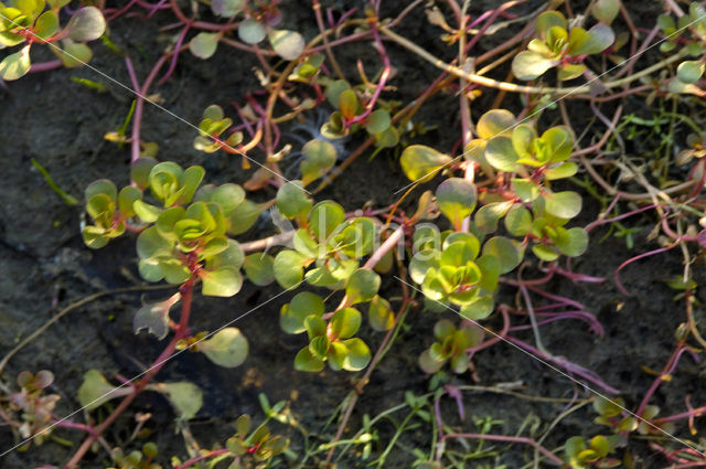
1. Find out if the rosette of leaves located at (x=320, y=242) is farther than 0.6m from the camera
No
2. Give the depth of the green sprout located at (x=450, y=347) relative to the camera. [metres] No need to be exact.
0.35
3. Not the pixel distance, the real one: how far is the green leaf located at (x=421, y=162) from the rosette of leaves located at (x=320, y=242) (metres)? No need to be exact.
0.04
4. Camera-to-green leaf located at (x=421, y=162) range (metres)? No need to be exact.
0.34
